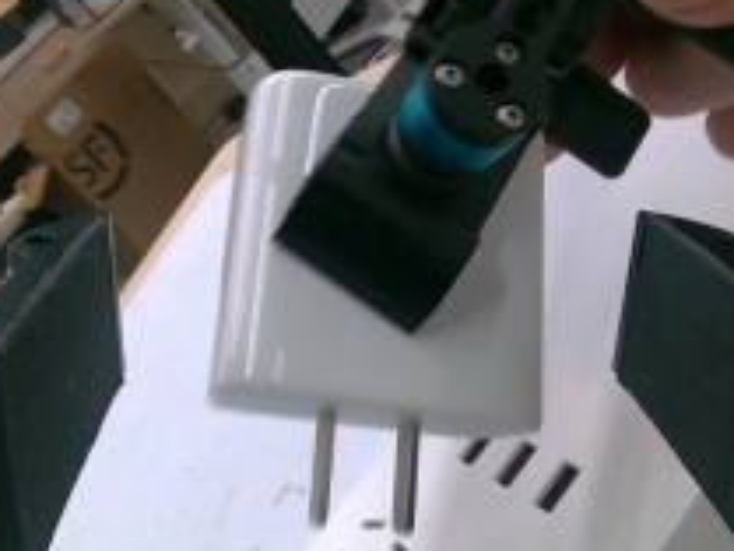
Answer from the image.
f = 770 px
* **camera depth of the charger seen at (359, 370):** 10.6 cm
* **sensor-to-spot at (159, 243) distance:** 58.8 cm
* **the spot at (321, 359) distance from viewpoint:** 10.4 cm
* **the spot at (272, 310) distance to camera:** 10.4 cm
* **camera distance difference the spot at (131, 100) vs the spot at (454, 254):** 247.0 cm
* **the spot at (721, 250) camera range:** 9.5 cm
* **the spot at (328, 145) depth (from camera):** 11.0 cm
* **the spot at (131, 100) to the charger seen at (359, 370) dist:** 267.1 cm
